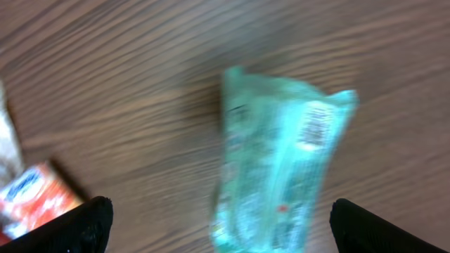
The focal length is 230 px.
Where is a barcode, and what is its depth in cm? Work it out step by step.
Pixel: (314, 128)
Edge pixels: (308, 150), (321, 102)
Size in the image = √((321 - 308)² + (150 - 102)²) = 50 px
Actual size ≈ 3.0 cm
Depth = focal length × actual size / size in the image = 230 × 3.0 / 50 = 13.8 cm
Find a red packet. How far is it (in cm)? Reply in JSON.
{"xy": [38, 197], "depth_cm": 23.2}
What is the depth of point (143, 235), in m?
0.283
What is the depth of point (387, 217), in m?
0.270
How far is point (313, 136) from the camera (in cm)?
13.8
